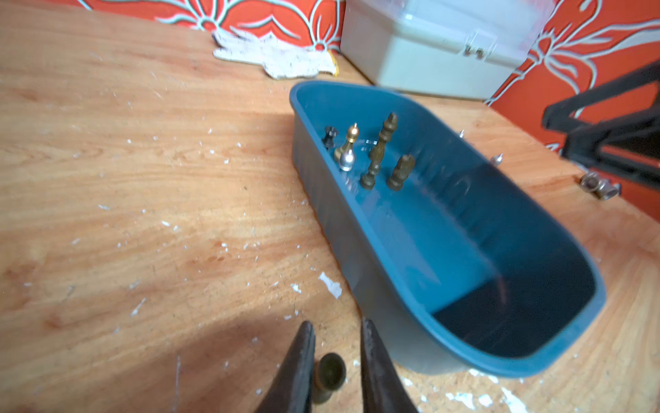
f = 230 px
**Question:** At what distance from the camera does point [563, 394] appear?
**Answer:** 6.3in

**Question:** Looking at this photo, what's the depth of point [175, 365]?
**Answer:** 4.5in

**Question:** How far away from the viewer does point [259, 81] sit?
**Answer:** 13.5in

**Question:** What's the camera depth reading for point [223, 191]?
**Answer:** 7.6in

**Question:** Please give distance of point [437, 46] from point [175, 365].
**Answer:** 21.2in

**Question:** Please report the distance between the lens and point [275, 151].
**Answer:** 9.6in

